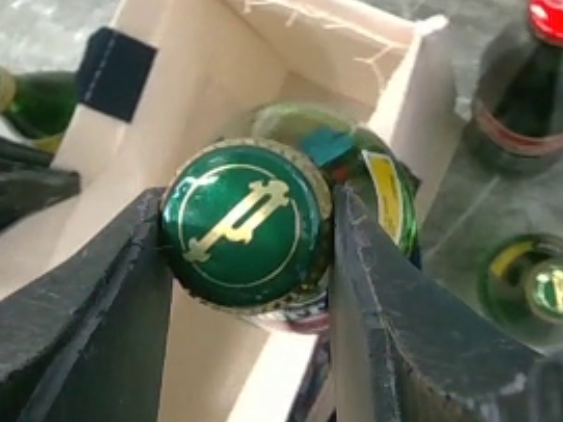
### How far into the scene is pixel column 468, row 86, counting from the camera? Answer in a sentence.
The camera is 581 millimetres from pixel column 468, row 86.

### How far apart are pixel column 235, row 192 and pixel column 298, row 192 in real space, point to point? Tell me briefly.
Best guess: 10 millimetres.

### From the camera, how far is the gold-marked green cap at column 246, row 206? Tell me briefly.
Around 123 millimetres.

### I'm wondering how far pixel column 468, row 86 is from the bag at column 223, row 50. Tell me briefly.
About 212 millimetres apart.

### Which is at a greater distance from the camera, the bag at column 223, row 50 or pixel column 483, row 262? Answer in a sentence.
It's pixel column 483, row 262.

